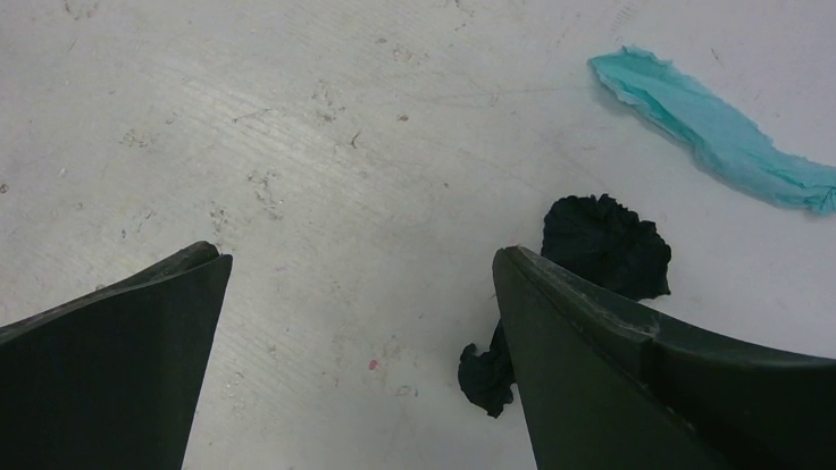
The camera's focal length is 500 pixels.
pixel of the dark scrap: (605, 243)
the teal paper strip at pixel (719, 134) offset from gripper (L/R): 18 centimeters right
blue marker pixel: Can't see any blue marker
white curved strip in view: No
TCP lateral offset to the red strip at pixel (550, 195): No red strip in view
